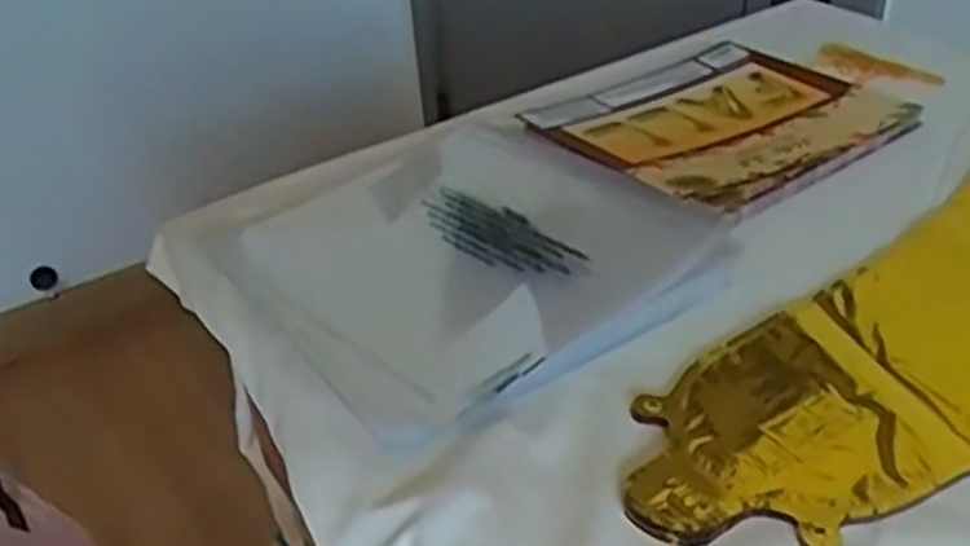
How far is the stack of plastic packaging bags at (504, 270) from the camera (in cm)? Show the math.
Opposite edges: (344, 404), (714, 218)
Real size ~ 22.3 cm
Apparent size = sqrt((714 - 344)**2 + (404 - 218)**2) = 414 px
Focal length ~ 1020 px
Depth = focal length * real size / apparent size = 1020 * 22.3 / 414 = 54.9 cm
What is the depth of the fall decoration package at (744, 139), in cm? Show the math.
Opposite edges: (519, 116), (921, 106)
Real size ~ 26.2 cm
Apparent size = sqrt((921 - 519)**2 + (116 - 106)**2) = 402 px
Depth = focal length * real size / apparent size = 1020 * 26.2 / 402 = 66.5 cm
